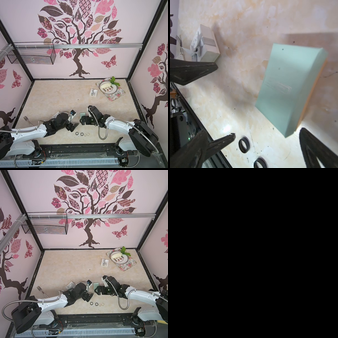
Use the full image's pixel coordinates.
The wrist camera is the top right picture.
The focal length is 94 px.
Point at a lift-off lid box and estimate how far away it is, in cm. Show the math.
Pixel: (290, 89)
Edges: (277, 129), (301, 46)
Apparent size = √((301 − 277)² + (129 − 46)²) = 86 px
Actual size ≈ 7.6 cm
Depth = focal length × actual size ÷ apparent size = 94 × 7.6 ÷ 86 = 8.3 cm
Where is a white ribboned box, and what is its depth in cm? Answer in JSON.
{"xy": [205, 45], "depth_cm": 20.2}
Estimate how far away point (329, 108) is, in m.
0.10
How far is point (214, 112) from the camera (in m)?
0.26
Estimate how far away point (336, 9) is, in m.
0.10
